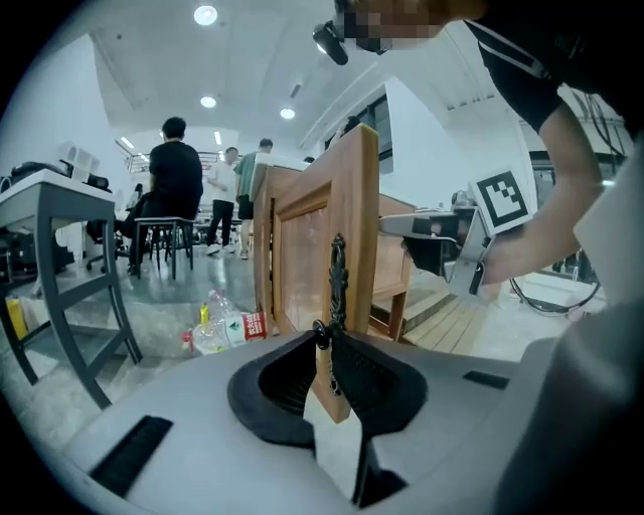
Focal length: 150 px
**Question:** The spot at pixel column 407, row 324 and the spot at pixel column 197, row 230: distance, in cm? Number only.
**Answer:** 641.1

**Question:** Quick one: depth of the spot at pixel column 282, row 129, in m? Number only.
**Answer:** 5.349

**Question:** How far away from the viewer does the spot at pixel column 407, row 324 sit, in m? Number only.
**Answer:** 0.706

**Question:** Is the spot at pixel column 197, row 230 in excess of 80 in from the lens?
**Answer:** yes

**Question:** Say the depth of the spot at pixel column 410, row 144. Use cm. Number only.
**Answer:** 232.6

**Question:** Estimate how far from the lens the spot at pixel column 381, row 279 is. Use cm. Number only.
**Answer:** 52.2

